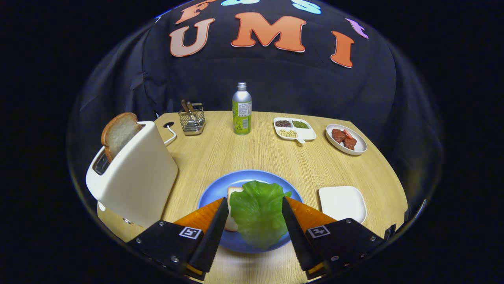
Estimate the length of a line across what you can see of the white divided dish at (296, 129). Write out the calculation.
Actual span ≈ 17.5 cm
Edges: (273, 124), (316, 135)
Span in pixels = √((316 - 273)² + (135 - 124)²) = 44 px
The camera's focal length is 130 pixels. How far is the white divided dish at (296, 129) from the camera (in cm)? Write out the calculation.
Distance = focal length × actual span / span in pixels = 130 × 17.5 / 44 = 51.7 cm
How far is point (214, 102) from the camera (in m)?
0.681
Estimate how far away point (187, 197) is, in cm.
23.8
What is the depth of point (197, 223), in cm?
8.1
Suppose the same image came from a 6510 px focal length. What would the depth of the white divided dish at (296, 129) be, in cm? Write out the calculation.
Distance = focal length × actual span / span in pixels = 6510 × 17.5 / 44 = 2589.2 cm
